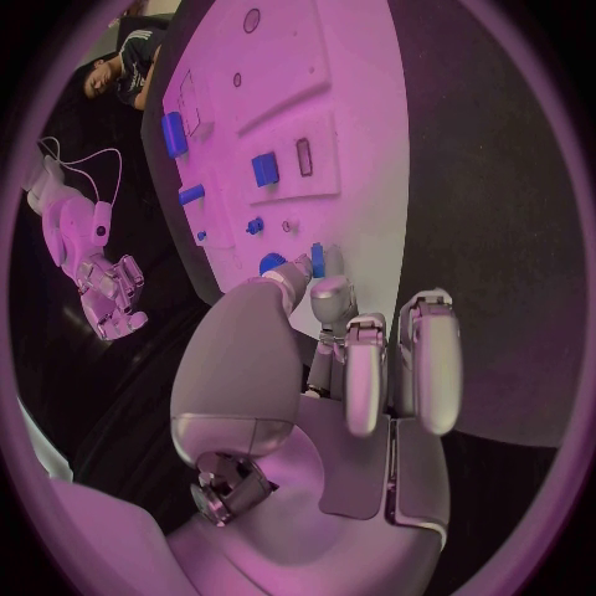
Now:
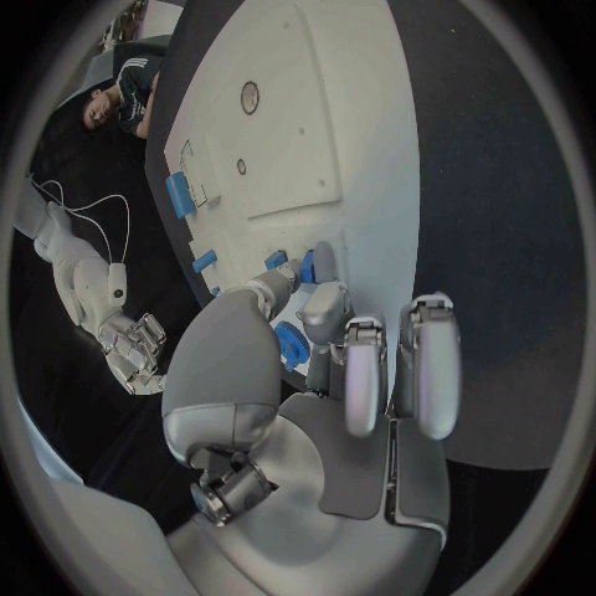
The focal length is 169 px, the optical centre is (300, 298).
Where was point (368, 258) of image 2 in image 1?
[362, 144]
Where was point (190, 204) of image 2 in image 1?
[183, 139]
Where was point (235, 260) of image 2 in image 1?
[223, 190]
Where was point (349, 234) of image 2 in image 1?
[341, 119]
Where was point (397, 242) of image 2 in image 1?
[392, 122]
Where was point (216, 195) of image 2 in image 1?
[210, 120]
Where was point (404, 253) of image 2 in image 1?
[400, 133]
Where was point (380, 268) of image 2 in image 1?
[376, 153]
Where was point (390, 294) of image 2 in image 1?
[389, 185]
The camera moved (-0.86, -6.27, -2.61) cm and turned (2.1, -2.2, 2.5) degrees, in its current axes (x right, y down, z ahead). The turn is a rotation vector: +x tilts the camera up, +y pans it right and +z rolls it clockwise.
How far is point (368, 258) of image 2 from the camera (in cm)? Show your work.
In image 1: (362, 144)
Lens distortion: too large to triangulate
Estimated depth ≈ 12.5 cm
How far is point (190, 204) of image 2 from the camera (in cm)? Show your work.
In image 1: (183, 139)
Lens distortion: too large to triangulate
Estimated depth ≈ 22.5 cm
